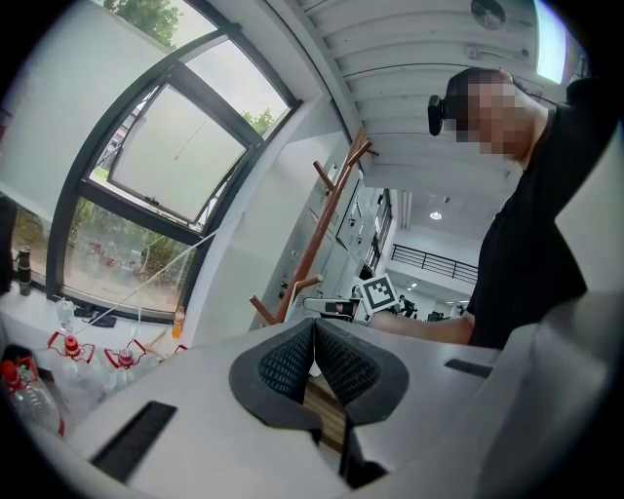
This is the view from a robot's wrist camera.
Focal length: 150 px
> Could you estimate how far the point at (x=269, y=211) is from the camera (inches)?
Around 26.4 inches.
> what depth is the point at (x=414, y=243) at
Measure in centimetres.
Roughly 585.6 centimetres from the viewpoint.
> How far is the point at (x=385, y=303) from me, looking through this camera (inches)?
Depth: 10.4 inches.
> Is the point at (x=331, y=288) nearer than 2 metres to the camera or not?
Yes
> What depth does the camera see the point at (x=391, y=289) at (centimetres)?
27.4 centimetres from the camera.
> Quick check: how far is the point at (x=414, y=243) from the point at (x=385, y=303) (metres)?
approx 7.107 metres
